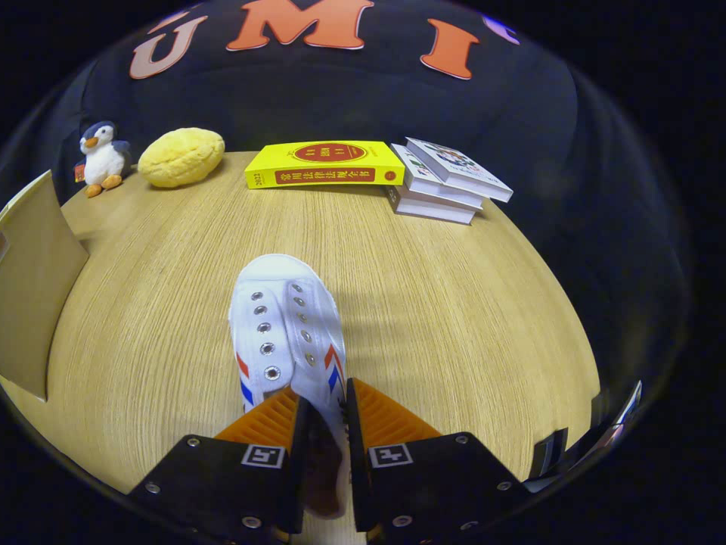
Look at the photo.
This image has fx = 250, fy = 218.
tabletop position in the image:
column 456, row 318
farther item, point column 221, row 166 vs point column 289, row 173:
point column 221, row 166
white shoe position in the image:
column 286, row 325
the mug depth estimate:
no mug in this image
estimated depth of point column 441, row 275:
30.6cm
